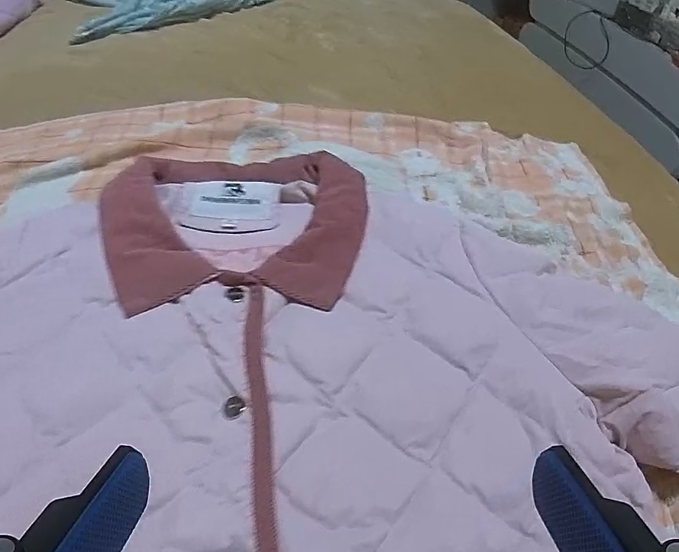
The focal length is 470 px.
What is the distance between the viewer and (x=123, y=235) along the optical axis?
0.35m

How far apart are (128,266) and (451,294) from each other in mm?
250

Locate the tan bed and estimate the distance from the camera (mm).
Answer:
[376, 37], 902 mm

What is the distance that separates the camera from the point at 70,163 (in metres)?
0.46

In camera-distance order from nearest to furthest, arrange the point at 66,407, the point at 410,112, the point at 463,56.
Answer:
the point at 66,407 → the point at 410,112 → the point at 463,56

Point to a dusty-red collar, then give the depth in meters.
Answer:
[318,255], 0.366 meters

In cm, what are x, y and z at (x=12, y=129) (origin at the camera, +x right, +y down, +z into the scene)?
(-45.5, -21.9, 52.4)

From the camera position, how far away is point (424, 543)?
226 millimetres

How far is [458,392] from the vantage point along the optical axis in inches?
11.77

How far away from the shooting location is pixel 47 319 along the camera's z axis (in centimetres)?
29.3

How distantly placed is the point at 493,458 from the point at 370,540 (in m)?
0.09

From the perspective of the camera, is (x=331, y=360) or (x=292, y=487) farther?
(x=331, y=360)

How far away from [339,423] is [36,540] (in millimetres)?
225

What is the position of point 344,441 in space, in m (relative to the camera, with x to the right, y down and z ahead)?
(0.003, 0.097, 0.266)

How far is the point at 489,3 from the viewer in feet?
7.98

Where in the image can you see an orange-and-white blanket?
[560, 197]

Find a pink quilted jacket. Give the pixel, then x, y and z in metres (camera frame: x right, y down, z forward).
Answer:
(376, 419), at (0.023, 0.088, 0.280)

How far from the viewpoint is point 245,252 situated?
0.37 meters

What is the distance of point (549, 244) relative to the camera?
460 mm

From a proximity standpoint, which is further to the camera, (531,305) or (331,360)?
(531,305)

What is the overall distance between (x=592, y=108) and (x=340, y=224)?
0.77 meters
